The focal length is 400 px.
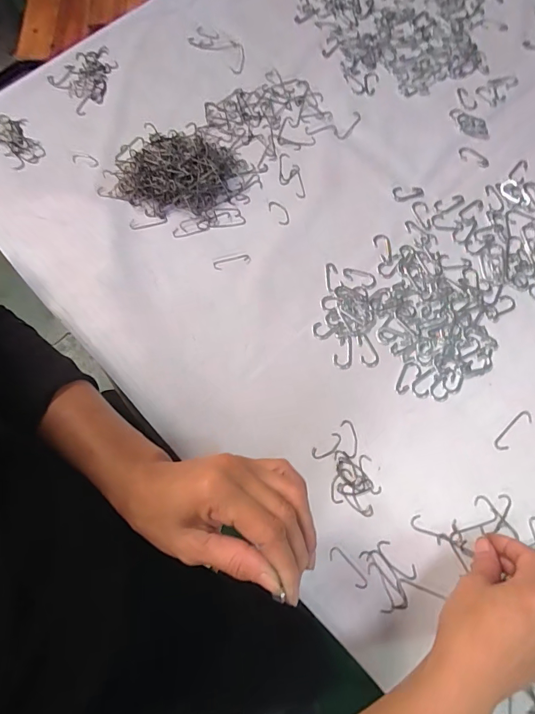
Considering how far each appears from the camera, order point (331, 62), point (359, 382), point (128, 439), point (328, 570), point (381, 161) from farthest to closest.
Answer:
point (331, 62) → point (381, 161) → point (359, 382) → point (328, 570) → point (128, 439)

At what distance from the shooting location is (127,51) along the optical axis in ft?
1.806

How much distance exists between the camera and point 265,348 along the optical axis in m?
0.408

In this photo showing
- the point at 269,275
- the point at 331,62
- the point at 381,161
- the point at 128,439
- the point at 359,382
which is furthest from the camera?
the point at 331,62

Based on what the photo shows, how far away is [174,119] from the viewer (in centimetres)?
51.3

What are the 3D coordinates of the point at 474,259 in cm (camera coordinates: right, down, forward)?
(22.7, -10.4, 44.3)

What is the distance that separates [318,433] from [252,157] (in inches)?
13.14

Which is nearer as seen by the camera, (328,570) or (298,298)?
(328,570)

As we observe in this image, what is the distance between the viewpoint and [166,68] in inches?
21.41

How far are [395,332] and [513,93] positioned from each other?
361 mm

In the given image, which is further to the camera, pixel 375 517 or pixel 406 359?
pixel 406 359

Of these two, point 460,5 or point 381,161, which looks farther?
point 460,5

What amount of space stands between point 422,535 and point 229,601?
0.246 metres

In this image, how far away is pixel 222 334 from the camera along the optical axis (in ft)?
1.344

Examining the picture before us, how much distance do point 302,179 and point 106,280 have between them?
0.251 m

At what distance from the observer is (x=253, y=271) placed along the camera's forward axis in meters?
0.439

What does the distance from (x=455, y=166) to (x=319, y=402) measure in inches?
12.89

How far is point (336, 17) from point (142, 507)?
65.2 centimetres

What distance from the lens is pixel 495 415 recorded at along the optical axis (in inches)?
15.05

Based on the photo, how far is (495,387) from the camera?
39.1cm

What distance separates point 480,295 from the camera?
426 mm

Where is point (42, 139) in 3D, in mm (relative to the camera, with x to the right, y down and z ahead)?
(-267, -255, 503)

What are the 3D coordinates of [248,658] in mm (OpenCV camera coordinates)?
(-22, 350, 438)
